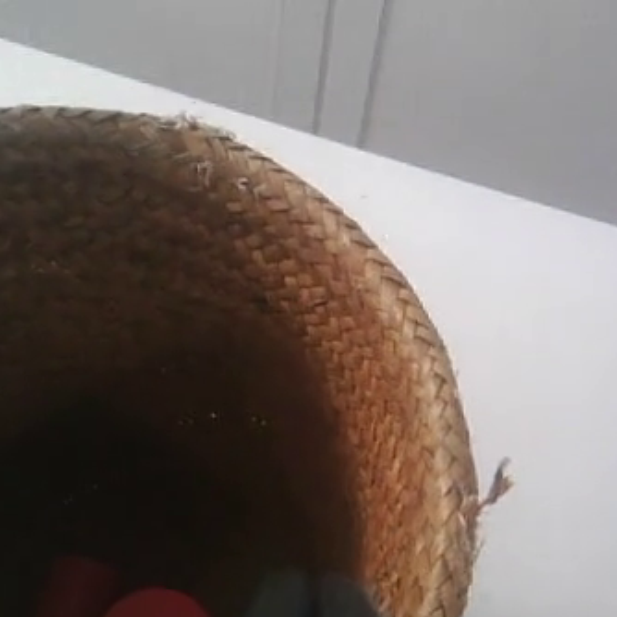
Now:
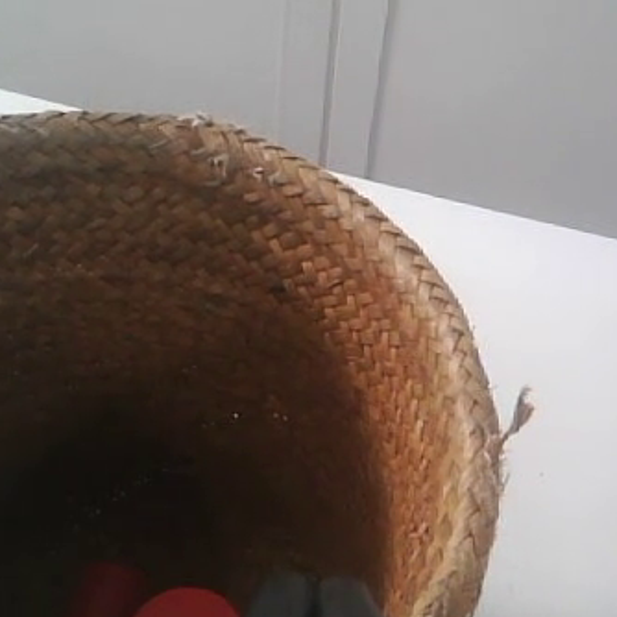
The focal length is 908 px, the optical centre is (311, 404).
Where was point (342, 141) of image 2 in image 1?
[336, 101]
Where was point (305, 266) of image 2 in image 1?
[288, 281]
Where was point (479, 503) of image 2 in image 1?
[451, 571]
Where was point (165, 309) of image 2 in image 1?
[143, 309]
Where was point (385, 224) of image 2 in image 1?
[371, 251]
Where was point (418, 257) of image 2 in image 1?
[403, 291]
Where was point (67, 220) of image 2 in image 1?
[42, 219]
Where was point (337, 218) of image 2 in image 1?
[322, 240]
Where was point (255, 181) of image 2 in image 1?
[239, 192]
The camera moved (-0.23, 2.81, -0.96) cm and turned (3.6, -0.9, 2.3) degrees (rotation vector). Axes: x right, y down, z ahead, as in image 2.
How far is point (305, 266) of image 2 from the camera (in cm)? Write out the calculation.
In image 1: (288, 281)
Lens distortion: small
Without the rotation = (288, 281) rotated by (-3.6, 0.9, -2.3) degrees = (299, 339)
Disparity in y = 339 - 266 = 73 px
Pixels from centre = 339 - 404 = -65 px
Depth = (focal length × move down - pixels from centre × move ahead) / disparity = (908 × 2.81 - (-65) × (-0.96)) / 73 = (2551.48 - 62.4) / 73 = 2489.08 / 73 = 34.1 cm
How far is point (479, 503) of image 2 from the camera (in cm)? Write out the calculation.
In image 1: (451, 571)
Lens distortion: small
Without the rotation = (451, 571) rotated by (-3.6, 0.9, -2.3) degrees = (475, 625)
Disparity in y = 625 - 503 = 122 px
Pixels from centre = 625 - 404 = 221 px
Depth = (focal length × move down - pixels from centre × move ahead) / disparity = (908 × 2.81 - 221 × (-0.96)) / 122 = (2551.48 - (-212.16)) / 122 = 2763.64 / 122 = 22.7 cm
